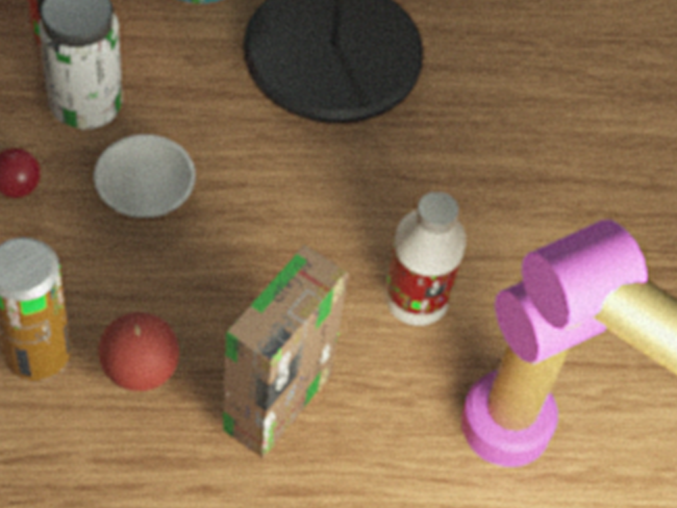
closer: the box at (282, 350) or the ball at (15, 173):
The box
closer: the point at (603, 225) or the bottle at (425, 261):
The point at (603, 225)
closer: the can at (28, 309) or the point at (484, 121):
The can at (28, 309)
closer: the point at (113, 205) or the point at (534, 373):
The point at (534, 373)
